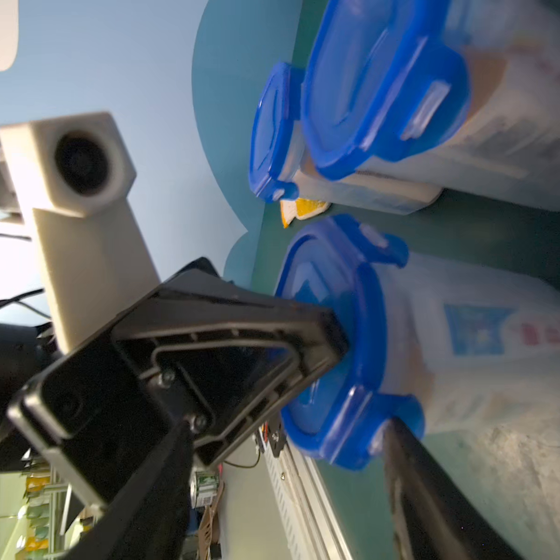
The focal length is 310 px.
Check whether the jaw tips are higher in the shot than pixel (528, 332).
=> No.
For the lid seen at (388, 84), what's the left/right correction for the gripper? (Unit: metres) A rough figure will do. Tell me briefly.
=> 0.03 m to the right or so.
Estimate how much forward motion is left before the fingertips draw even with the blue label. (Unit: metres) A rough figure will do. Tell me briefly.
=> 0.04 m ahead.
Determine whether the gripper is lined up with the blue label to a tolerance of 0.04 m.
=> No.
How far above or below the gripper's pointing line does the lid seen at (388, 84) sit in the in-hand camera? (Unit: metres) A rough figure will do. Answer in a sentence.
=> Nudge it 0.09 m up.
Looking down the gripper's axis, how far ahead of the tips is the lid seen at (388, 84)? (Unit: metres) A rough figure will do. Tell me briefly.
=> Roughly 0.04 m.
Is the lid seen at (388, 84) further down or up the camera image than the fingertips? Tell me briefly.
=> The lid seen at (388, 84) is further up in the camera image.
